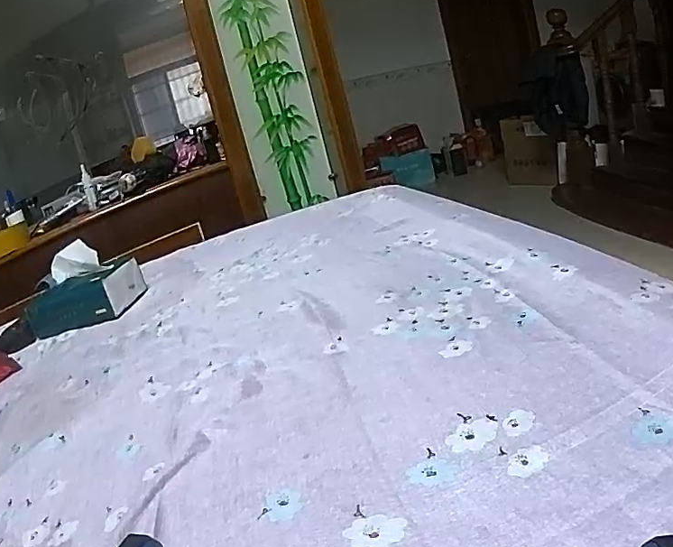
which of the spot at pixel 210,181 and the spot at pixel 598,115 does the camera see from farther away
The spot at pixel 598,115
Distance of the spot at pixel 664,206 from camera < 1000 millimetres? True or false?
False
How far would I have to move to get from the spot at pixel 21,299 to the spot at pixel 580,289 in a straight line? No need to be exact.
About 1198 millimetres
Depth reading at the spot at pixel 580,289? No need to be exact.
About 356 millimetres
In this picture, how far from the camera is the spot at pixel 572,416? No need to be exact.
About 239 millimetres
Is it the spot at pixel 645,330 or the spot at pixel 21,299 that's closer to the camera?
The spot at pixel 645,330
Find the distance between the spot at pixel 664,206 and the spot at pixel 598,115. No need to be exact.
About 1101 millimetres
